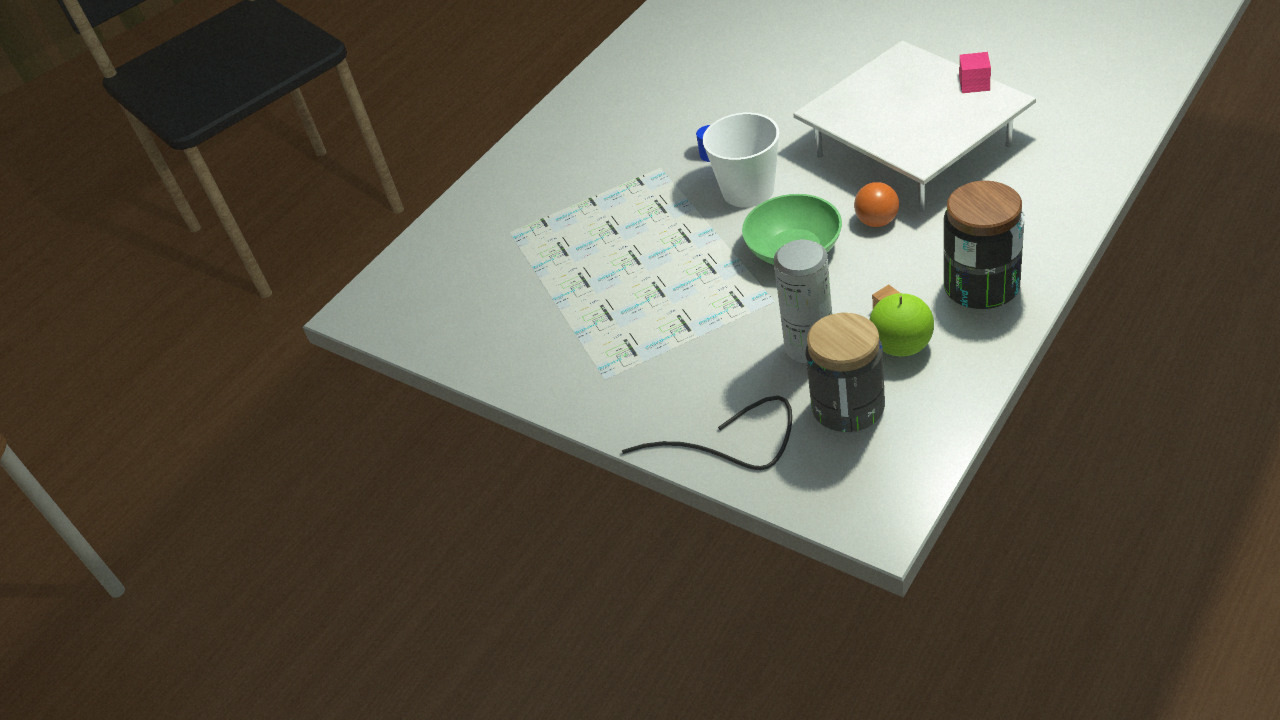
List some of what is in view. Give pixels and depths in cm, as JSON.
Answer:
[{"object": "block", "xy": [974, 72], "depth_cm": 147.0}, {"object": "jar", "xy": [845, 372], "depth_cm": 119.1}]

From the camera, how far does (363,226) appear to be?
307.0cm

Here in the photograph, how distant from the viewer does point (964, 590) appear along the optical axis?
6.894 ft

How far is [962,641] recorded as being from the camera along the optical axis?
80.22 inches

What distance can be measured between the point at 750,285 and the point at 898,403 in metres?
0.242

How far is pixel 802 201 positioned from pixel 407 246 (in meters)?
0.494

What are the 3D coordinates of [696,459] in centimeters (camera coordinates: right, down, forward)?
(5.7, 10.0, 126.4)

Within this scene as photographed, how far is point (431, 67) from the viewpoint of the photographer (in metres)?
3.521

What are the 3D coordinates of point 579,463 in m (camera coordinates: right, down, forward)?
(-0.117, 0.200, 2.434)

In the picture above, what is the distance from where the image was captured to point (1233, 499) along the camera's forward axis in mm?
2134

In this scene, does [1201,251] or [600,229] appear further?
[1201,251]

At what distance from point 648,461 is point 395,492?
1294 millimetres

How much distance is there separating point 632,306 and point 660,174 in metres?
0.237

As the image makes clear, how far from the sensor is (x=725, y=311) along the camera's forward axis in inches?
55.20

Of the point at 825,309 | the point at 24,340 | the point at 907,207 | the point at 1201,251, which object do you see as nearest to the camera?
the point at 825,309

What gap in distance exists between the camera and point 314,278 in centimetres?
296.3

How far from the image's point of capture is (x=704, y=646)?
2.111 m

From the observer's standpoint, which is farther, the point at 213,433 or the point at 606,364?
the point at 213,433
